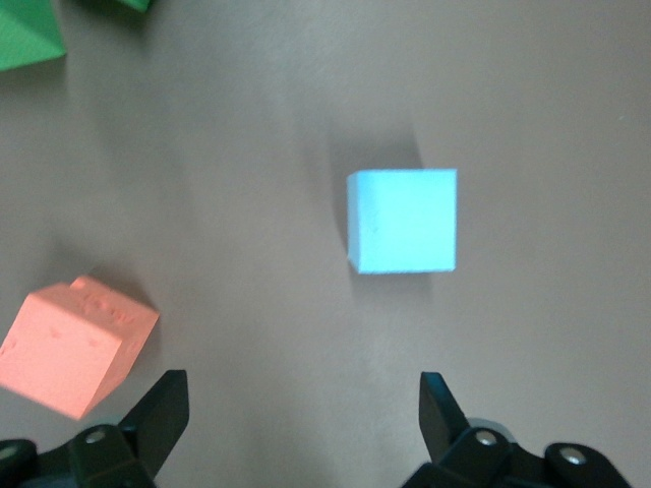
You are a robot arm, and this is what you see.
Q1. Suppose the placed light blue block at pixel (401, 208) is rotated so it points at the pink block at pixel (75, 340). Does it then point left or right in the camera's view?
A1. Left.

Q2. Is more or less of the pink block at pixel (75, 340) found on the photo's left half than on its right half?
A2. More.

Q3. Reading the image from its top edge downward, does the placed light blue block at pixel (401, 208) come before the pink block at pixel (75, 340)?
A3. Yes.

